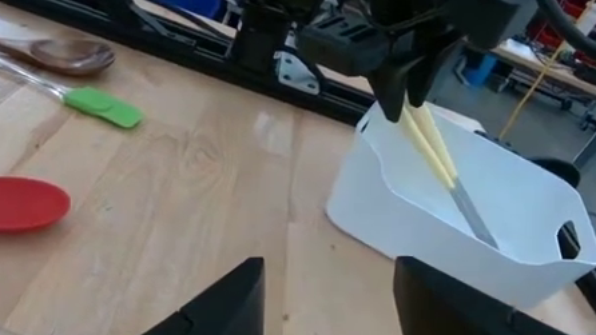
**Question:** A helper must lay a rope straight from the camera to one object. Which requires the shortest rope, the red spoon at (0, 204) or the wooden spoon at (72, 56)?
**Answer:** the red spoon

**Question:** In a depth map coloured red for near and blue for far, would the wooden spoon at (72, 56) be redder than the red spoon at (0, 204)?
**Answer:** no

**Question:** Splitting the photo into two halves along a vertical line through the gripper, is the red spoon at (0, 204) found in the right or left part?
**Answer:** left

